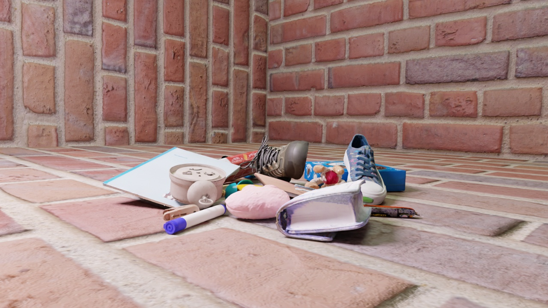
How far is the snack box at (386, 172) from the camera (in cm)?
107.2
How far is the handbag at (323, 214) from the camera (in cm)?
61.0
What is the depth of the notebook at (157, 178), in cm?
83.3
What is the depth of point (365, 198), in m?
0.737
